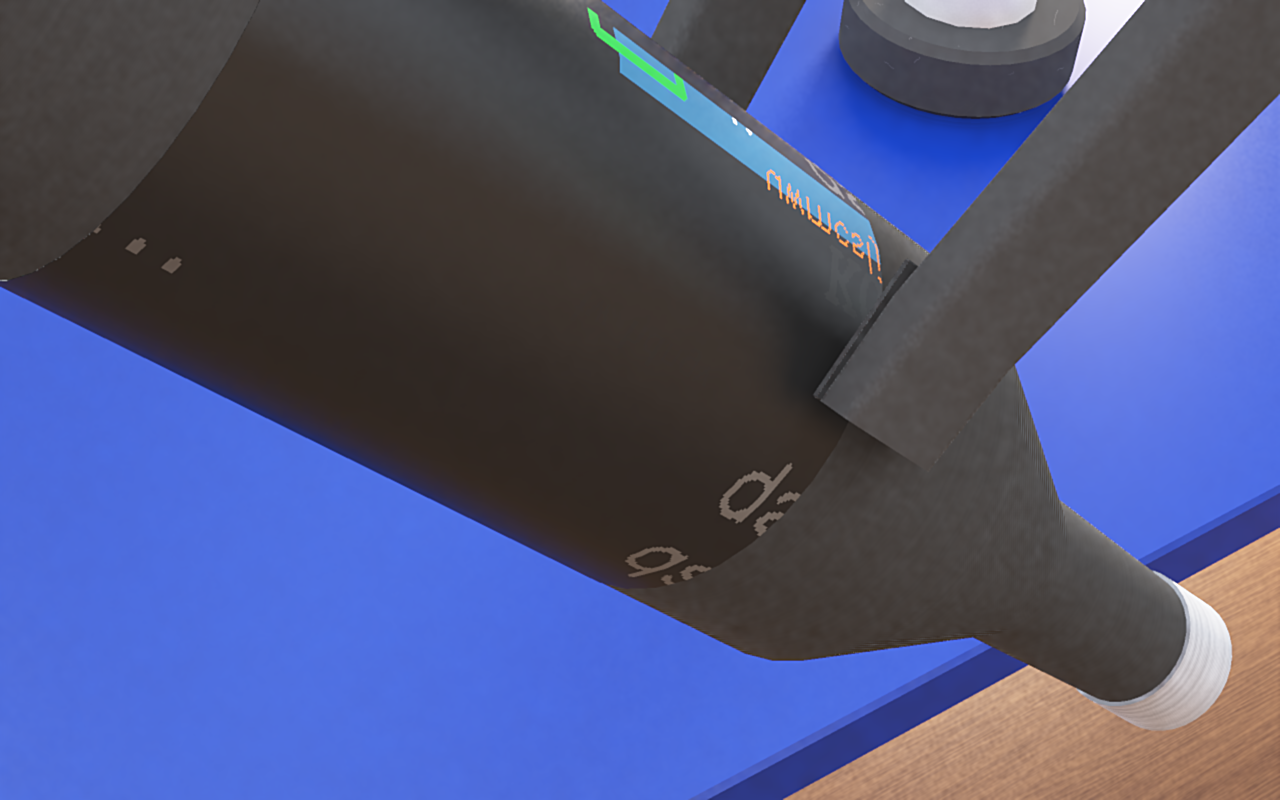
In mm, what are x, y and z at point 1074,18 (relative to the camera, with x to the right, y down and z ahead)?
(192, -169, 831)

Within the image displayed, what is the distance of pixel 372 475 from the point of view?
25.93 inches

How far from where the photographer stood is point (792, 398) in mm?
269

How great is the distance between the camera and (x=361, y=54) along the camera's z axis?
0.718 ft

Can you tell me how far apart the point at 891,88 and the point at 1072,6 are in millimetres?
90

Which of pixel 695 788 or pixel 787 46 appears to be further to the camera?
pixel 787 46

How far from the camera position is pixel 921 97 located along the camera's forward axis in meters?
0.825

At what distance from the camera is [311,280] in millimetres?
228

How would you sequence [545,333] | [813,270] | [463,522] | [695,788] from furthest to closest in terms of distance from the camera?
1. [463,522]
2. [695,788]
3. [813,270]
4. [545,333]

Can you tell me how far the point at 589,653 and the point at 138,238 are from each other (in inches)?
15.90

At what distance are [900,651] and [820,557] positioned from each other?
33.7cm

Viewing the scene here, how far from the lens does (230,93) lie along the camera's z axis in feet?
0.692

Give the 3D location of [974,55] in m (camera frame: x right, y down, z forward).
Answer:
(0.144, -0.148, 0.808)

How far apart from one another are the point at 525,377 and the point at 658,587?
5.8 cm

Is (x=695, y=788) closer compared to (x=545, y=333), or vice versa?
(x=545, y=333)

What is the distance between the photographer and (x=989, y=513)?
0.985 feet

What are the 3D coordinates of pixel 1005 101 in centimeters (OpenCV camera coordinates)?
(16.0, -13.1, 82.3)

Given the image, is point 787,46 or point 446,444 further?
point 787,46

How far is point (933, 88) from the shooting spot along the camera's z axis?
82.0cm

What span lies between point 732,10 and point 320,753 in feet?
1.046

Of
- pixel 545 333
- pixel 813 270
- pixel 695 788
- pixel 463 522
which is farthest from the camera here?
pixel 463 522

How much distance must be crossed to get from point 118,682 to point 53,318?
0.586 ft

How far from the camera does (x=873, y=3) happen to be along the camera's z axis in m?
0.832
